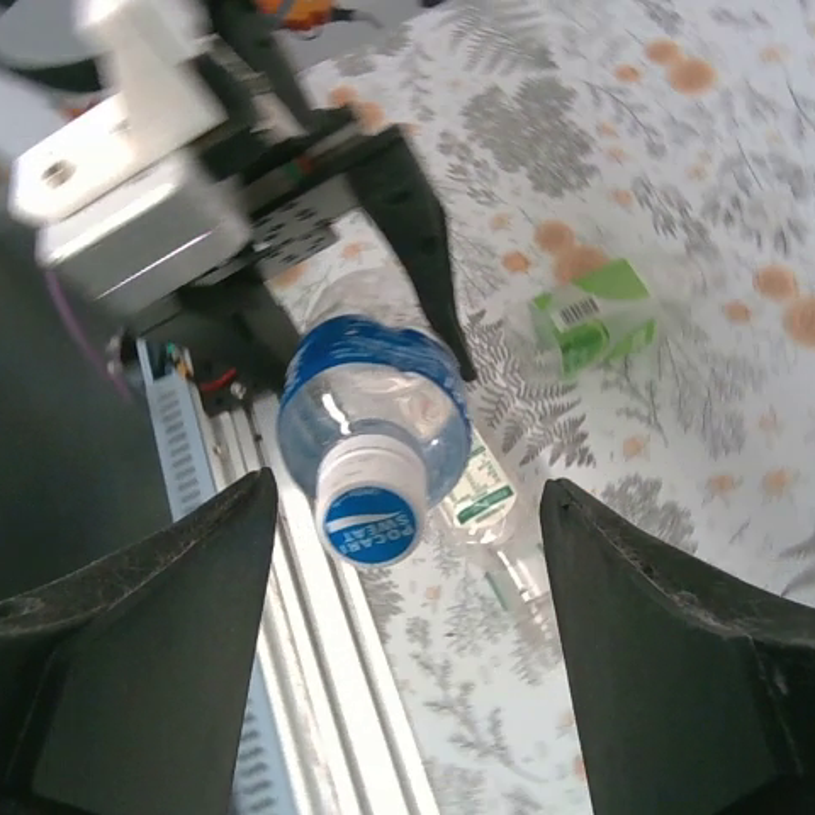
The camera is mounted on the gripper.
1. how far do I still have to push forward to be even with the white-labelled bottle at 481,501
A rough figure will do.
15 centimetres.
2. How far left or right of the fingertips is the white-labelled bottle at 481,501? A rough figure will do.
Right: 4 centimetres.
